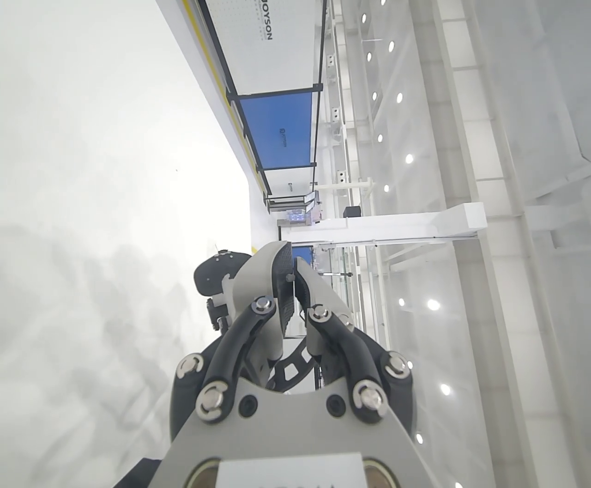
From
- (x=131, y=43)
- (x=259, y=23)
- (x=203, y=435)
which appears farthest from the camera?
(x=259, y=23)

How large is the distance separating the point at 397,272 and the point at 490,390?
2.458 m

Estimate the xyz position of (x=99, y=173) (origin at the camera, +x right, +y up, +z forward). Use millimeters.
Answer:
(-183, 80, 195)

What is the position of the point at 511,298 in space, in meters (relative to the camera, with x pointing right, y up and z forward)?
(2.561, -0.459, 2.366)

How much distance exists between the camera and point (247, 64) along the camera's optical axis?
1.909m

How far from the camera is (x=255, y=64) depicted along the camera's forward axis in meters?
1.910

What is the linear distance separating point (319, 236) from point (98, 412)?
3720 mm

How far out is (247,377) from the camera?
0.077 m

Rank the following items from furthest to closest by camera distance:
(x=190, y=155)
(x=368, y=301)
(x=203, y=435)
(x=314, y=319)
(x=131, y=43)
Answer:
(x=368, y=301) > (x=190, y=155) > (x=131, y=43) > (x=314, y=319) > (x=203, y=435)

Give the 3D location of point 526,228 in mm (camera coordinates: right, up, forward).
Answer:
(2844, 369, 2445)

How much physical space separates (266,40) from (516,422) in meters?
4.568

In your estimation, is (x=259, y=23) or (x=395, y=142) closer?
(x=259, y=23)

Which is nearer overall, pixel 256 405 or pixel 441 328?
pixel 256 405

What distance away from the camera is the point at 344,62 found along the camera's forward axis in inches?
183.85

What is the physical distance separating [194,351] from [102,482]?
0.185m

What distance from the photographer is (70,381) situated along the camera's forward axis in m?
0.157

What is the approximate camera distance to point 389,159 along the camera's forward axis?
14.425 feet

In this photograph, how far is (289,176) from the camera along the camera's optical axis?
3.437 metres

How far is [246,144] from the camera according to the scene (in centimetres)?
279.6

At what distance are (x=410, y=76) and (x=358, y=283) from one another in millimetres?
4197

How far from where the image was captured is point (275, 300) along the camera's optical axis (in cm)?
10.0

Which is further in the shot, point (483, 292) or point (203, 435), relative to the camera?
point (483, 292)

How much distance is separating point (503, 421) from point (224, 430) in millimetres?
4099
